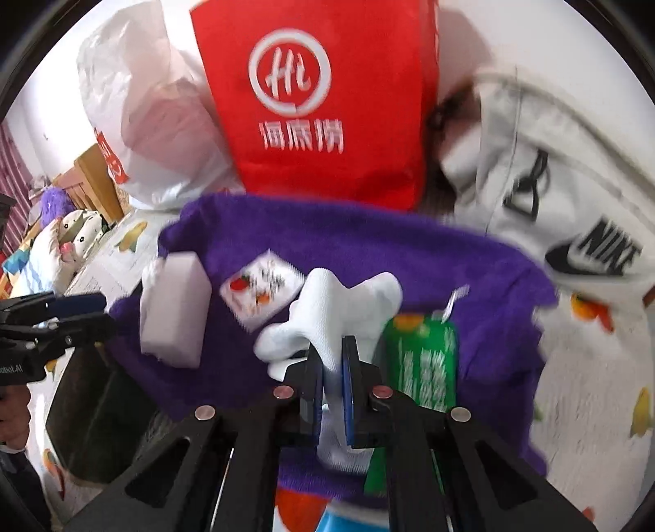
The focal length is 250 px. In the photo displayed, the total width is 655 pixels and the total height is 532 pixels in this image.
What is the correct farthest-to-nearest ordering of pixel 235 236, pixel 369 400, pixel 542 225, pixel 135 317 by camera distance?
pixel 235 236 > pixel 135 317 > pixel 542 225 > pixel 369 400

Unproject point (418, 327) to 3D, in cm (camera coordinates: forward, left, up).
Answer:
(16.9, -6.0, -3.5)

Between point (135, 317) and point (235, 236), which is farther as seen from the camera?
point (235, 236)

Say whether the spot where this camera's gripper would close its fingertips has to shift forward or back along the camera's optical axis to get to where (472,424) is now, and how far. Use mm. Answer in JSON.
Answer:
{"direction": "back", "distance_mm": 75}

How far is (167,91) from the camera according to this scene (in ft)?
0.654

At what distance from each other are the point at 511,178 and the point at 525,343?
135 mm

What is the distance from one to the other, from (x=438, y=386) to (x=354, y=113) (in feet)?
0.698

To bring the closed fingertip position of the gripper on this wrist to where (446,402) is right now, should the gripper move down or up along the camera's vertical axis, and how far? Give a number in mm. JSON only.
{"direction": "down", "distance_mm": 36}

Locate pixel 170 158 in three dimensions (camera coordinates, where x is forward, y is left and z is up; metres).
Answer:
(0.242, 0.205, 0.152)

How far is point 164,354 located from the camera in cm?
14.7

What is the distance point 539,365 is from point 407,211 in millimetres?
183

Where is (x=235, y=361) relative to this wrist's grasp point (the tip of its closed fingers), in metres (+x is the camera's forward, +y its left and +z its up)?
(0.045, 0.075, -0.027)

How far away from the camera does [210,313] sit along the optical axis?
0.660 ft

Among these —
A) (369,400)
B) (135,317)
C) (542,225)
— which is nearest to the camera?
(369,400)

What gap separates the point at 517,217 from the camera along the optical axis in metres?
0.168

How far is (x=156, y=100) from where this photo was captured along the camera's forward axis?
18.9 cm

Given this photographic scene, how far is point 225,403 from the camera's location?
0.504 feet

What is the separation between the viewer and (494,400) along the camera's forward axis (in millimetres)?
124

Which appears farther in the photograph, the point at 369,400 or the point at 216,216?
the point at 216,216

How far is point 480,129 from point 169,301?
0.947 ft

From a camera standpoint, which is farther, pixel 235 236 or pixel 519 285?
pixel 235 236

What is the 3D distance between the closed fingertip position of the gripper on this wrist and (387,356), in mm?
46

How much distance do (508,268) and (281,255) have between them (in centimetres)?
20.2

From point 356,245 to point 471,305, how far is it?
114 millimetres

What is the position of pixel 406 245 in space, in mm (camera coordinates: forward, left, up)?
(216, -65, 29)

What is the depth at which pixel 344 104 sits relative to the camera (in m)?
0.173

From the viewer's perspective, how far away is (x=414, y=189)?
0.220 meters
